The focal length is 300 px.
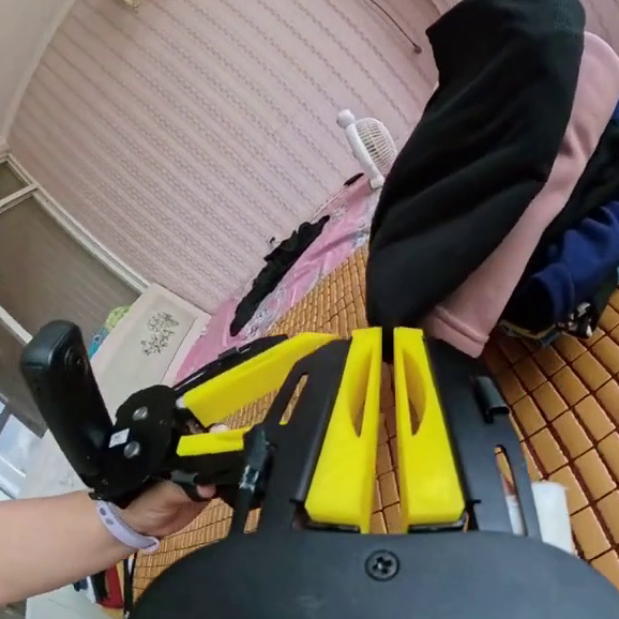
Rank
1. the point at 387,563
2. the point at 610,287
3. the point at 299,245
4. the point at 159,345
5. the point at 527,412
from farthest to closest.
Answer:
the point at 159,345, the point at 299,245, the point at 527,412, the point at 610,287, the point at 387,563

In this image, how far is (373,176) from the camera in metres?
1.186

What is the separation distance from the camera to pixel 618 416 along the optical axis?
15.8 cm

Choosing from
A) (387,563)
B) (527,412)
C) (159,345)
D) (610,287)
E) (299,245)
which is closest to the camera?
(387,563)

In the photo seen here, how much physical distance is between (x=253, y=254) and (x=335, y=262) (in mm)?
1475

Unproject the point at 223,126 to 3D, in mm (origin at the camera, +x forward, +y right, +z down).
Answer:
(1855, -643, -1229)

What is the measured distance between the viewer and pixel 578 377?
0.213 meters

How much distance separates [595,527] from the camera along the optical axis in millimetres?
122

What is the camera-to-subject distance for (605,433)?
0.161 m

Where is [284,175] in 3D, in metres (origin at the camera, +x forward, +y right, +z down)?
(2.019, -0.206, -0.932)

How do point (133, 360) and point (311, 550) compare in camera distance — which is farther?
point (133, 360)

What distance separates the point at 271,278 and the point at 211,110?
1.324 m

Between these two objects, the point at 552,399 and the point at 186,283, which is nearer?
the point at 552,399

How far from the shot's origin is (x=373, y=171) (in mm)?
1168

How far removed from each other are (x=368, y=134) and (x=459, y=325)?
46.92 inches

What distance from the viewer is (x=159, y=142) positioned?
75.85 inches

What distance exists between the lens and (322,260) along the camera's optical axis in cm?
114.8

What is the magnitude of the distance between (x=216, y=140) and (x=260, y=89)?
1.491 feet

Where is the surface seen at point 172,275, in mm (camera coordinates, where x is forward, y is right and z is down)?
(2524, -1192, -295)

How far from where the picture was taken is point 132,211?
222.6 centimetres

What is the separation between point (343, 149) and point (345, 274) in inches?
54.73

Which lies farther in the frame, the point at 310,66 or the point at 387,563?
the point at 310,66

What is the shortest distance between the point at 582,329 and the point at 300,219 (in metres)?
2.144
